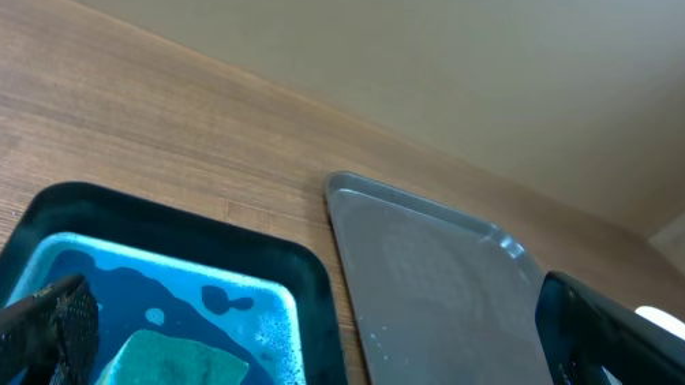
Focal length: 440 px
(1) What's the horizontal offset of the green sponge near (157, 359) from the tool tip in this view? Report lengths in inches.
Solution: 3.0 in to the left.
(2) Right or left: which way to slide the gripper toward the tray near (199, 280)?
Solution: Left.
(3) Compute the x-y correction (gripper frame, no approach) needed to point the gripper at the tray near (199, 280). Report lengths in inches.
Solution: 3.1 in to the left; 5.7 in down.
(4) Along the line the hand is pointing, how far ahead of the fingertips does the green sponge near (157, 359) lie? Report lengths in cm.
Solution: 7.5 cm.
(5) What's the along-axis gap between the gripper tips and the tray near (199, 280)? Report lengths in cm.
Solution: 15.6 cm.
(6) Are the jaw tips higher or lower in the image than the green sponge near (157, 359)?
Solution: Higher.
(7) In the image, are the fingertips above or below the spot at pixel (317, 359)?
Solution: Above.
